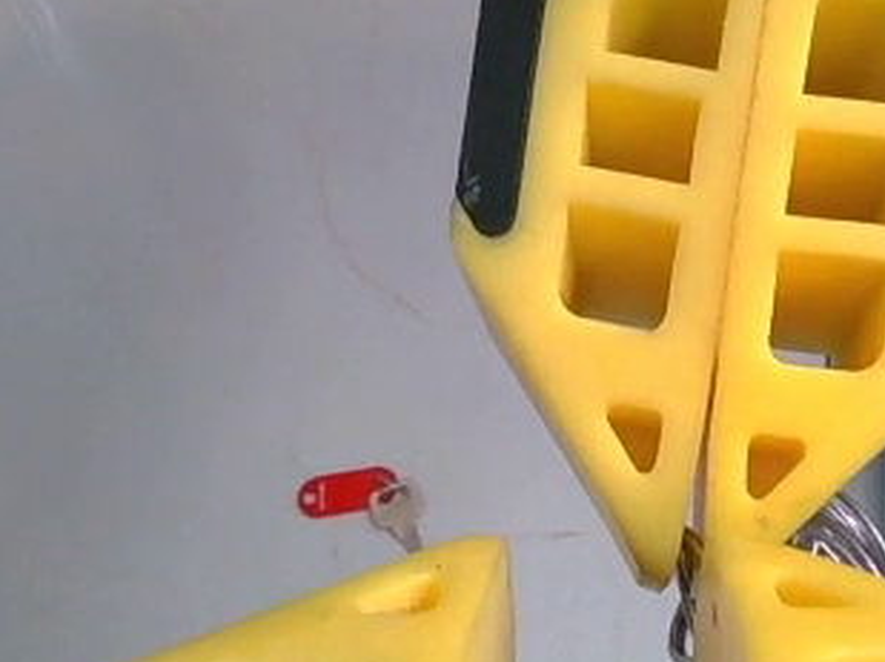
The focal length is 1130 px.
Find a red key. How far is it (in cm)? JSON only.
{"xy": [339, 491], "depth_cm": 55.4}
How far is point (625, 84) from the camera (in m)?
0.10
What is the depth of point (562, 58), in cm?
10.2
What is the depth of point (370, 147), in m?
0.72
